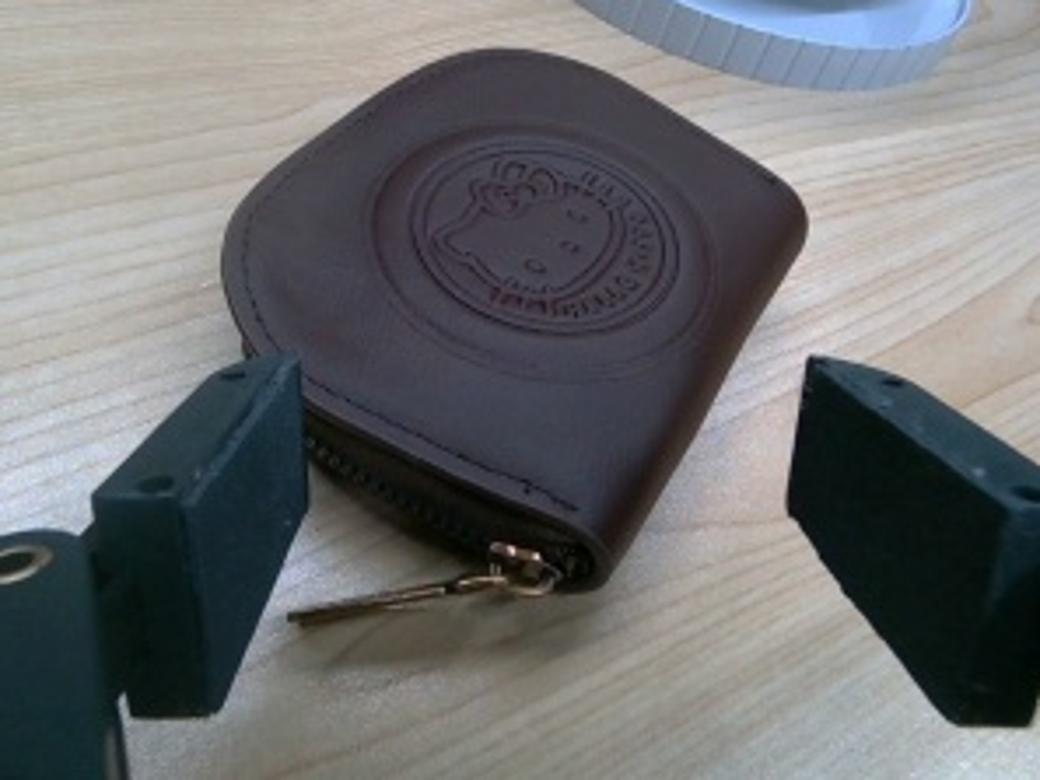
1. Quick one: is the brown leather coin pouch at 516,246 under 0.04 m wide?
No.
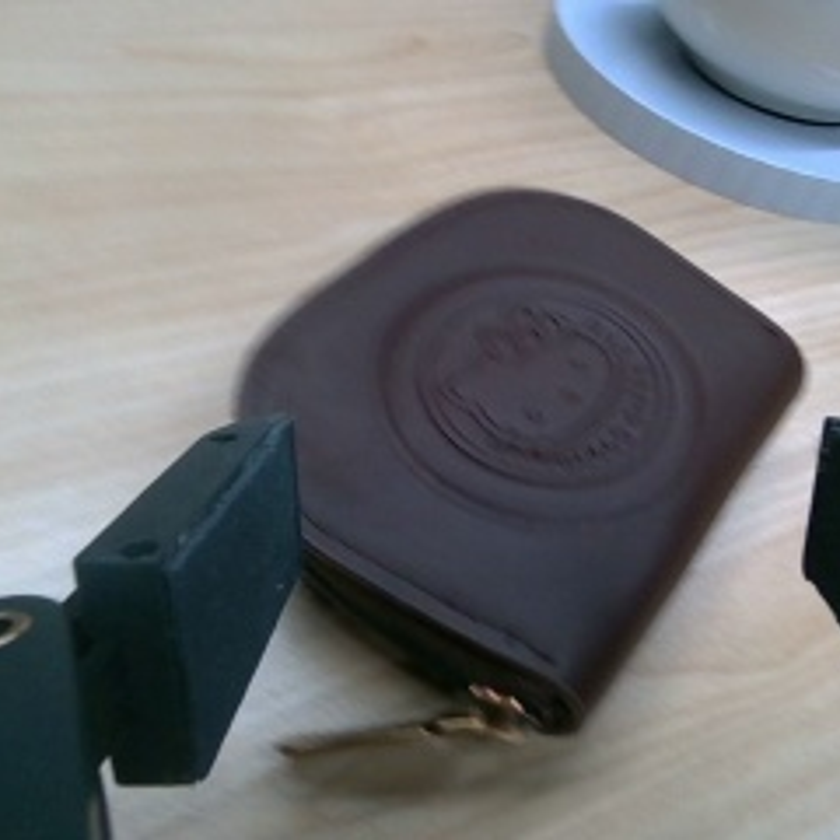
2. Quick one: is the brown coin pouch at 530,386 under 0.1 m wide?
Yes.
